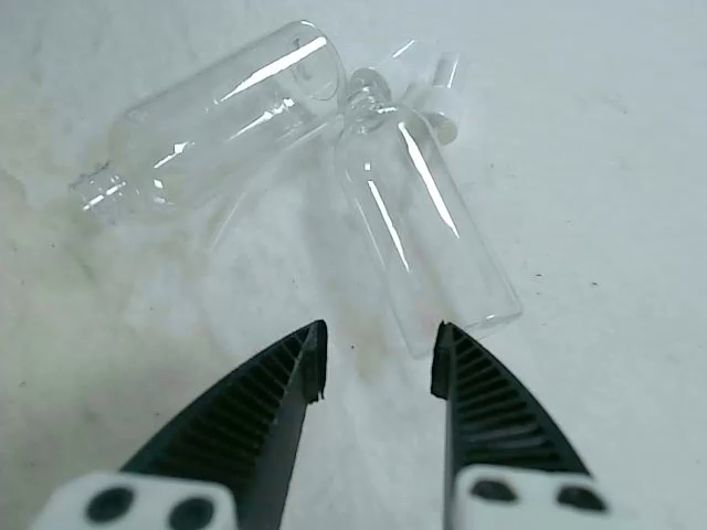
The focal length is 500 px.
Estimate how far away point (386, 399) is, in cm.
18.2
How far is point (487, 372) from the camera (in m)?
0.109
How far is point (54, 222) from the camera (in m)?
0.188
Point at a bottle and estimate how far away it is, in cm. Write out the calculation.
Location: (192, 142)
Opposite edges: (81, 206), (340, 65)
Apparent size = √((340 − 81)² + (206 − 65)²) = 295 px
True size ≈ 13.8 cm
Depth = focal length × true size / apparent size = 500 × 13.8 / 295 = 23.4 cm
